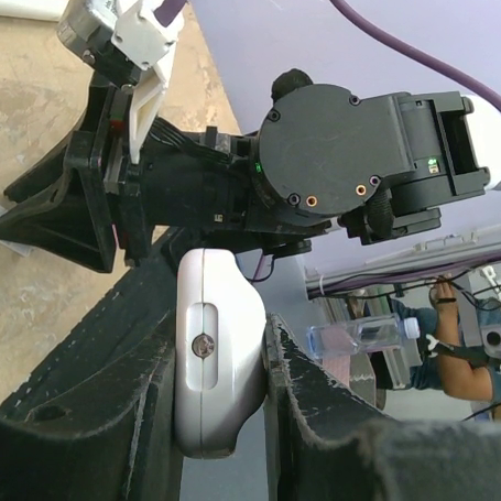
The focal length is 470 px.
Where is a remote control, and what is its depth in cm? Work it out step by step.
Location: (217, 352)
Edge pixels: (220, 249), (220, 456)
Size in pixels = 456 - 249 = 207 px
Actual size ≈ 5.0 cm
Distance = focal length · actual size / size in pixels = 470 · 5.0 / 207 = 11.4 cm
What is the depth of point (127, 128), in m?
0.234
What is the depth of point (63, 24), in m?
0.191
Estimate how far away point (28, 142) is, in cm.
34.7
